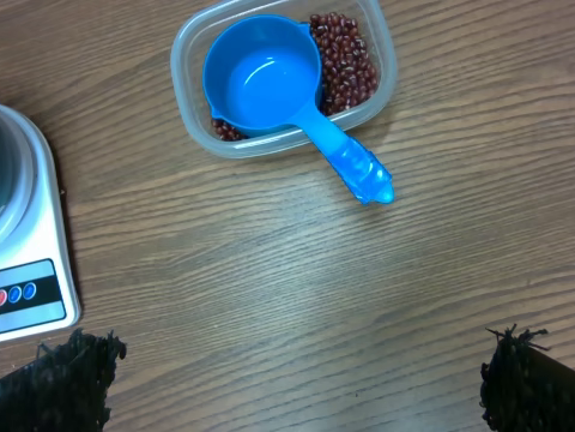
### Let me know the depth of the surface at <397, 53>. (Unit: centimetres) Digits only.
34

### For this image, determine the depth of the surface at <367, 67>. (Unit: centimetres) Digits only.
30

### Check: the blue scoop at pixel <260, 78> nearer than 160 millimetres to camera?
no

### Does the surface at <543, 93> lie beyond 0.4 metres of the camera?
no

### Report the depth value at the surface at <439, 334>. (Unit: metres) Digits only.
0.31

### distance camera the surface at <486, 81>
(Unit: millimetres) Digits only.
325

